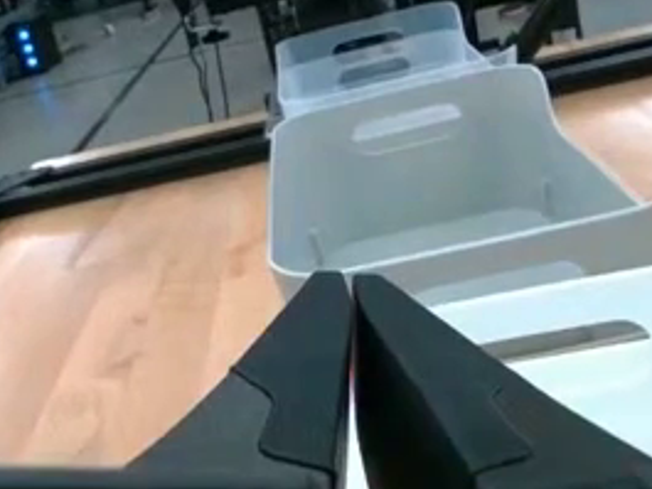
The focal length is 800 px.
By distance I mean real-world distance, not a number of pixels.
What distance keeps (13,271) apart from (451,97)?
1.335 ft

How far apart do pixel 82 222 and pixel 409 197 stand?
1.279 ft

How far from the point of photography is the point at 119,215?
71.3 centimetres

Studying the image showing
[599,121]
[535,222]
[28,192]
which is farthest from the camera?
[28,192]

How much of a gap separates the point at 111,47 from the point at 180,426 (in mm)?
5359

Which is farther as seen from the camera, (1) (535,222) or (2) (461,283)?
(1) (535,222)

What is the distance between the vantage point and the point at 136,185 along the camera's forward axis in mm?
766

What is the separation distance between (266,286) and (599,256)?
30.1cm

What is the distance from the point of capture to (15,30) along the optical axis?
15.287 ft

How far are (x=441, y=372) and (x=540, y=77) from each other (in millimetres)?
352

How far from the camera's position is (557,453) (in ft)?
0.209

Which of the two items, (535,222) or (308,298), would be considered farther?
(535,222)

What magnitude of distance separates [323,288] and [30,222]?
0.704 m

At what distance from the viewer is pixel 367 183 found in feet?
1.426

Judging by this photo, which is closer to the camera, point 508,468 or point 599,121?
point 508,468

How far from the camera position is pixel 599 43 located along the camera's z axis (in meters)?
0.846

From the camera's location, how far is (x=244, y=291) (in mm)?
530

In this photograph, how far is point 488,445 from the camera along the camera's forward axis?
6.5 centimetres

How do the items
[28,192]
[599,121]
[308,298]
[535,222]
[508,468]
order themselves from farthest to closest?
[28,192], [599,121], [535,222], [308,298], [508,468]

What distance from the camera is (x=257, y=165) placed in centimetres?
74.8

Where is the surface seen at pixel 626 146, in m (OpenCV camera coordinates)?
(0.223, -0.075, 0.607)

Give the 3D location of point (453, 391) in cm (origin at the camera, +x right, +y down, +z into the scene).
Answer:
(1.1, 1.3, 7.4)

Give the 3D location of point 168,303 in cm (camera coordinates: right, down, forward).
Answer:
(-10.7, 3.9, 53.6)
